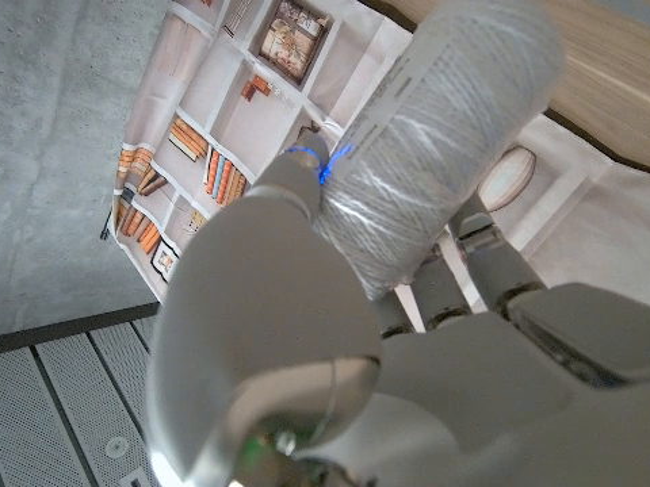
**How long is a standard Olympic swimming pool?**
An Olympic swimming pool is 50 metres long.

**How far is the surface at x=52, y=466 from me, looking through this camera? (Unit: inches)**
approx. 37.9 inches

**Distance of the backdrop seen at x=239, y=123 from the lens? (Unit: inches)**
approx. 29.0 inches

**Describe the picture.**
A grey robot hand holds a roll of pale string in front of a cloth printed with bookshelves, with a grey wall and perforated panels to the left.

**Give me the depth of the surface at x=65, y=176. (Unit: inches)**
approx. 39.0 inches

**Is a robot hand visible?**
Yes, it is.

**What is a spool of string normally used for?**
Tying or wrapping things

